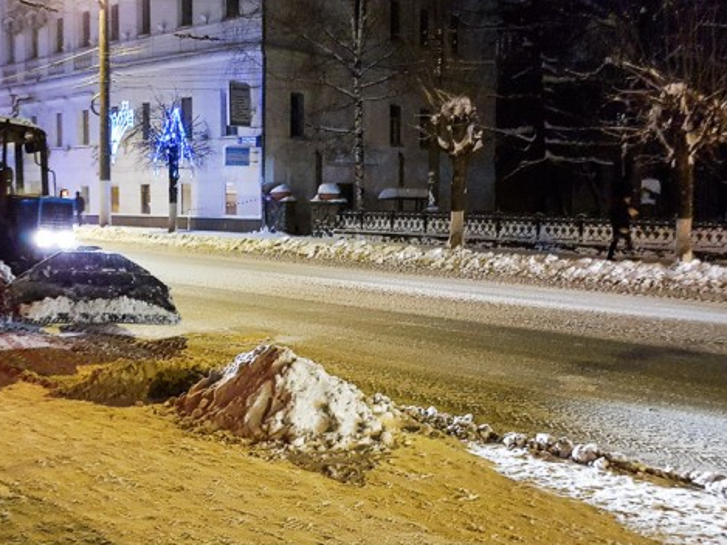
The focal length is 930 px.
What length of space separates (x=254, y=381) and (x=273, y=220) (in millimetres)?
31673

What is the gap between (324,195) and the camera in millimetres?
35030

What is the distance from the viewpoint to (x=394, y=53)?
1796 inches

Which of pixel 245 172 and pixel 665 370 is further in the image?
pixel 245 172

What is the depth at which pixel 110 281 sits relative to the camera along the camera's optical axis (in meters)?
12.8

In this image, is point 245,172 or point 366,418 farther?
point 245,172

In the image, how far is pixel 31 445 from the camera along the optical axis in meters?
6.79

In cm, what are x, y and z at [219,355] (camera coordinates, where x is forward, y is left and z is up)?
(1051, 164, -94)

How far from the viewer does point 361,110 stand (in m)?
41.3

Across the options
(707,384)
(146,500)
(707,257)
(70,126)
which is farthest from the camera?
(70,126)

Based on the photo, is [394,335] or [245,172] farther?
[245,172]

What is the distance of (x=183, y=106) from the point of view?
142ft

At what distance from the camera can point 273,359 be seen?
740 cm

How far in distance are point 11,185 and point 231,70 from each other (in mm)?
29158

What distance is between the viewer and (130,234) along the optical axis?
118 feet

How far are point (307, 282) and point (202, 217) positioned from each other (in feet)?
80.4

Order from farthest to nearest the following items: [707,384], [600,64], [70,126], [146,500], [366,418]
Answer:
[70,126], [600,64], [707,384], [366,418], [146,500]

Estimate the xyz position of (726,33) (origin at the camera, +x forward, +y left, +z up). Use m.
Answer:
(26.29, -9.89, 6.53)

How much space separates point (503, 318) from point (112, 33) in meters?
38.3

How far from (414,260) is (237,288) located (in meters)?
8.06

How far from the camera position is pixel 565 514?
18.7ft

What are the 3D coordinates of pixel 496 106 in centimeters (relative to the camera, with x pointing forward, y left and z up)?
(4882, -684, 856)

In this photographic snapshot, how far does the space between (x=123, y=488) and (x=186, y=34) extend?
38425 millimetres
